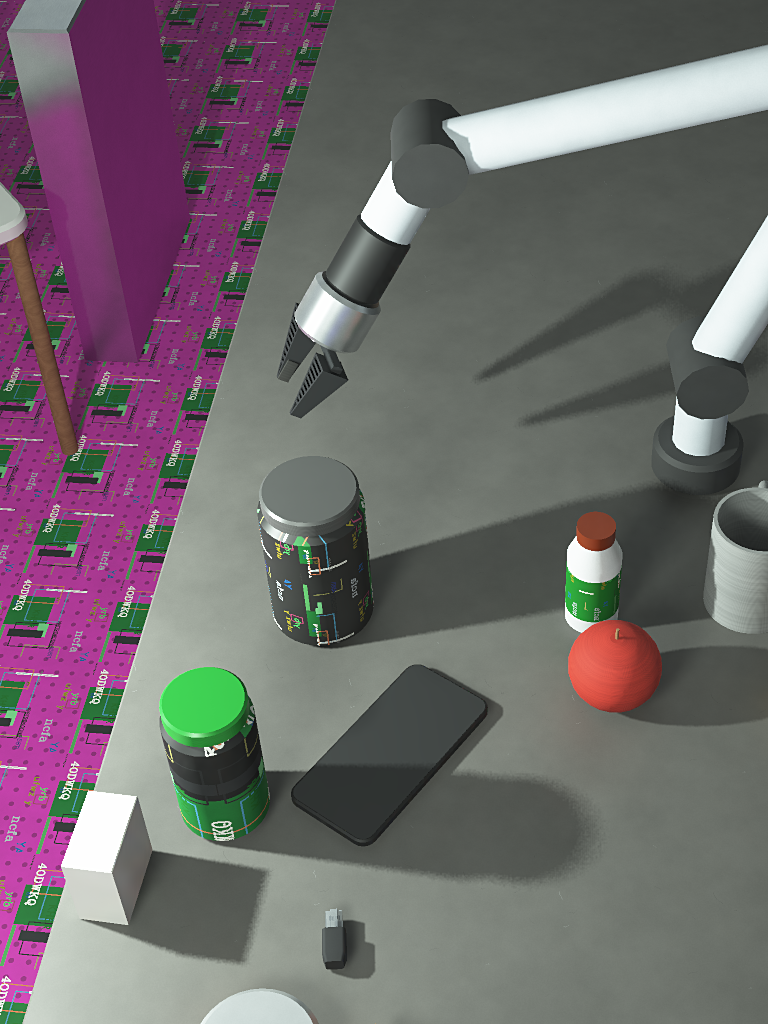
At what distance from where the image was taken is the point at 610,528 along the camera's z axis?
4.077ft

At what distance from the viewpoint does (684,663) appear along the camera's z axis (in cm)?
127.9

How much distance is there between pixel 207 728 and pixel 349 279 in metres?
0.396

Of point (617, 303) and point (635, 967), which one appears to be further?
point (617, 303)

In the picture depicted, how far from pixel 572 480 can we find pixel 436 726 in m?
0.298

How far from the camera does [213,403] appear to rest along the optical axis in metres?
1.527

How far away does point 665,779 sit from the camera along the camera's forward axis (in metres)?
1.203

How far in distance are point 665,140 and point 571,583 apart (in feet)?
2.358

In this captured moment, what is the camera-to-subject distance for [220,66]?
3493 millimetres

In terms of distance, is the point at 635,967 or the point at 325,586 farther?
the point at 325,586

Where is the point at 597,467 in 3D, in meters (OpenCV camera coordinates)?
(0.190, -0.040, 1.439)

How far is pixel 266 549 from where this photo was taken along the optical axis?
125.3cm

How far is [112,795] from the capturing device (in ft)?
3.726

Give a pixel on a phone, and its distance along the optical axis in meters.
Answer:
(389,754), 1.222 meters

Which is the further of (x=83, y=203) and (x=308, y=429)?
(x=83, y=203)

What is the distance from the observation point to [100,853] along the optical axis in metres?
1.103

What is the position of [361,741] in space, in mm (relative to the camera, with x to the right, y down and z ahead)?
(-17, 174, 1232)

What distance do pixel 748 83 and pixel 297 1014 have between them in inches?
28.16
